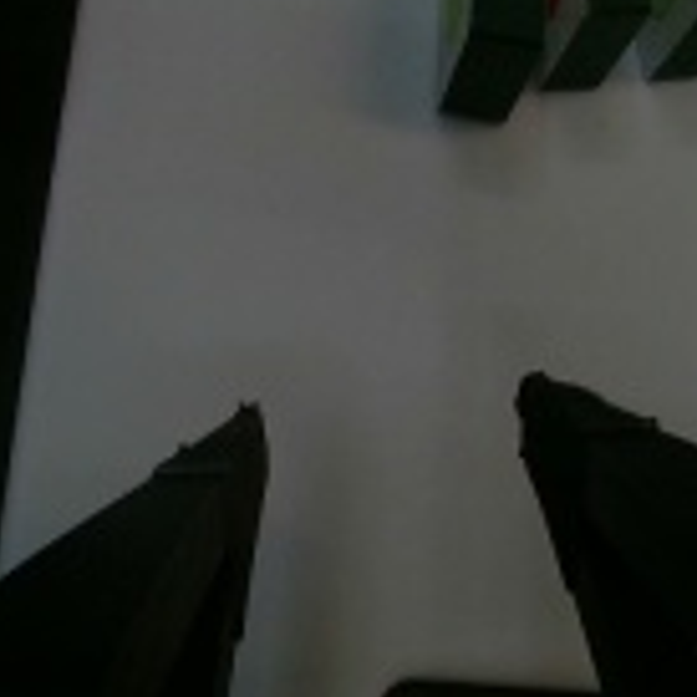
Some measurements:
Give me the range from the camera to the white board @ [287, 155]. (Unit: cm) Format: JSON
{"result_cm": 22.0}

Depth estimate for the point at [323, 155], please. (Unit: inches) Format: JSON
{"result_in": 8.7}

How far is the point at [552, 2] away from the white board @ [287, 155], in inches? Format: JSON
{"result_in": 3.2}

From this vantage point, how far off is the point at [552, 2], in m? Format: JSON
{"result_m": 0.217}

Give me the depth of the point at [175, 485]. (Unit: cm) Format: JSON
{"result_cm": 11.1}

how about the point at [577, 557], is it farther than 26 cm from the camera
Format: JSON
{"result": false}

